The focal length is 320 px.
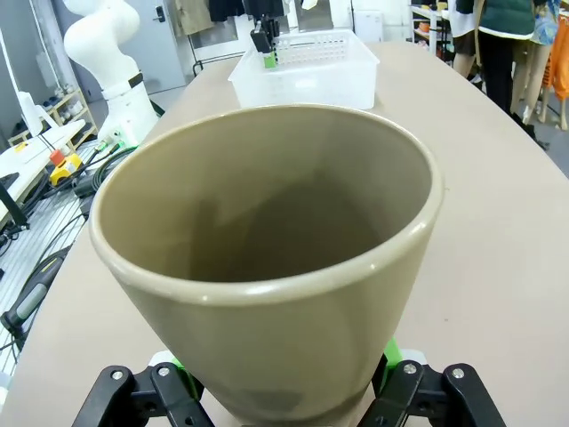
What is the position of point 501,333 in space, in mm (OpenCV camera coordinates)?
(150, 75, 181)

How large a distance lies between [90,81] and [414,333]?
16.674ft

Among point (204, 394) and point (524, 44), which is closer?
point (204, 394)

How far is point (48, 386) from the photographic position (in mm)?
196

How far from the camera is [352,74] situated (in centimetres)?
40.0

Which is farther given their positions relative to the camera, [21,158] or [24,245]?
[21,158]

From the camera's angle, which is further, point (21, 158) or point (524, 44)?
point (524, 44)

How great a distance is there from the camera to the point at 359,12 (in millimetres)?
2901

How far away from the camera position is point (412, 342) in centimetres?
19.4

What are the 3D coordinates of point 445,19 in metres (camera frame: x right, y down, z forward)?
(1.245, -1.614, 1.947)

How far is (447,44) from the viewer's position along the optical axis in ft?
6.890

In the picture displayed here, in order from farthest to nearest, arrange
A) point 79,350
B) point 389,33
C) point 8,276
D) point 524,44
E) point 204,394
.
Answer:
point 389,33 → point 524,44 → point 8,276 → point 79,350 → point 204,394

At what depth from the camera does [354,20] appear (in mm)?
3015

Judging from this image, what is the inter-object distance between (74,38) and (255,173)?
721 mm

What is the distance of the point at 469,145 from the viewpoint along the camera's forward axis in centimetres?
34.4

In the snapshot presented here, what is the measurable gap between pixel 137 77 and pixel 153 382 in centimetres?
81.5

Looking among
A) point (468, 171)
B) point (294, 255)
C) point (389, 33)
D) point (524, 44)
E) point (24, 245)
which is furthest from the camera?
point (389, 33)

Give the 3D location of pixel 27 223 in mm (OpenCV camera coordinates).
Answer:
(-536, -3, 514)

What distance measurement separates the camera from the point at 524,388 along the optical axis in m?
0.149

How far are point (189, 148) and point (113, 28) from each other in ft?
2.439

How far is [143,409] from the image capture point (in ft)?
0.287

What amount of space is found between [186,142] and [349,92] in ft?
1.236

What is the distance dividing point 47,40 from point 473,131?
12.217ft
